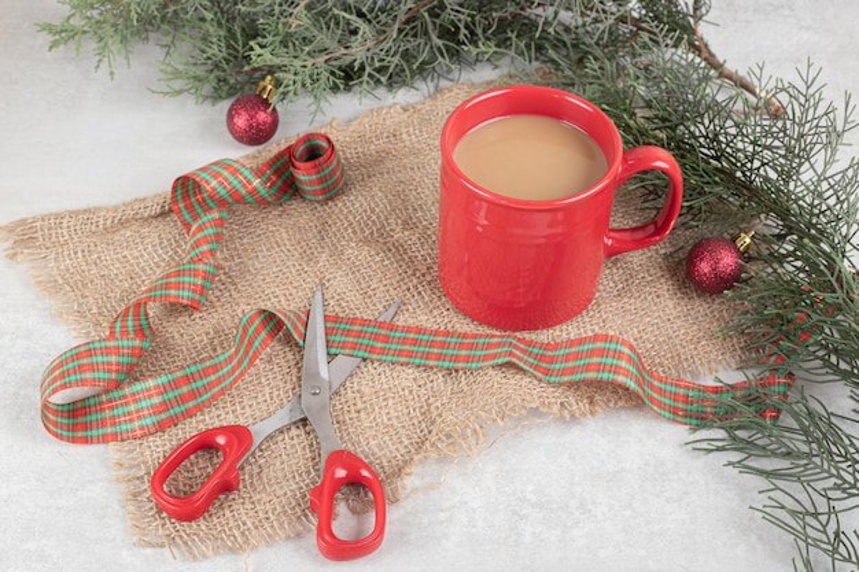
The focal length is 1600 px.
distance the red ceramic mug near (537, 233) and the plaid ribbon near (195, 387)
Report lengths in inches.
The straight-line distance between the red ceramic mug near (537, 233) and the plaid ribbon near (195, 387) is 6.9in.
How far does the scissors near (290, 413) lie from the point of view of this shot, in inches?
Seen from the camera, the scissors near (290, 413) lies at a depth of 28.9in.
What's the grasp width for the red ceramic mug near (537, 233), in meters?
The span of the red ceramic mug near (537, 233) from edge to edge is 0.095m.
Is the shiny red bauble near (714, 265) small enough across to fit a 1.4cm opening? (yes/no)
no
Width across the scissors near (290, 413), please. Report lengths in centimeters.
The estimated width of the scissors near (290, 413) is 7.4cm.
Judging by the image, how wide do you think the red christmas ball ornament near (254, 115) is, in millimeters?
The width of the red christmas ball ornament near (254, 115) is 26mm.
